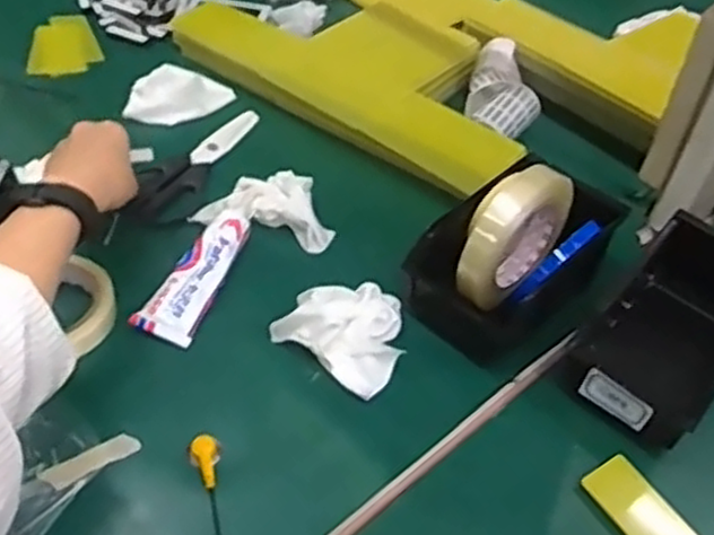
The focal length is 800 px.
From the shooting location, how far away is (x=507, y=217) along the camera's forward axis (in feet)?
1.875

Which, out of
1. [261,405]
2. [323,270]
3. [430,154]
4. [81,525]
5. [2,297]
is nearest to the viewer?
[2,297]

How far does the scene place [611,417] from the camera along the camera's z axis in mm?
559

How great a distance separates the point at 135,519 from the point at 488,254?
11.76 inches

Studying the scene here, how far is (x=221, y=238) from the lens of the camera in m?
0.663

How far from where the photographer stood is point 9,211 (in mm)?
548

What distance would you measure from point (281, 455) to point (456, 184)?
0.972 feet

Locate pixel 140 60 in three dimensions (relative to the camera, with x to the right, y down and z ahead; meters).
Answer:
(-0.229, -0.220, 0.858)

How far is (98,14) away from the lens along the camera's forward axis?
915mm

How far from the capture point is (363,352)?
0.599 metres

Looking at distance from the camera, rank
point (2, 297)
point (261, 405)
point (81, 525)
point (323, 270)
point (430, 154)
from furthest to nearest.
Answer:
point (430, 154) > point (323, 270) > point (261, 405) > point (81, 525) > point (2, 297)

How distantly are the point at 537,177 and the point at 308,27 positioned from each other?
427 mm

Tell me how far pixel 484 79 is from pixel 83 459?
512mm

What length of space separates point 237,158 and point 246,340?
222 millimetres

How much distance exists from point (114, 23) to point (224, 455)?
0.564 meters

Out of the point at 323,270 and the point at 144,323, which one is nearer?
the point at 144,323

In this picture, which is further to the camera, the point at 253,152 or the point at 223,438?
the point at 253,152

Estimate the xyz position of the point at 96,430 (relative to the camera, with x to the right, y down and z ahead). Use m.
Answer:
(-0.179, 0.112, 0.558)

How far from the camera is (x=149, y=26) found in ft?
2.956

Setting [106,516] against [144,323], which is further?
[144,323]

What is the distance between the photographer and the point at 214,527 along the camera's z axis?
51.5cm

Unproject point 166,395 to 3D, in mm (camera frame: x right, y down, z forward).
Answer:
(-137, 92, 581)

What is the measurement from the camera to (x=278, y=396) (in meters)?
0.583
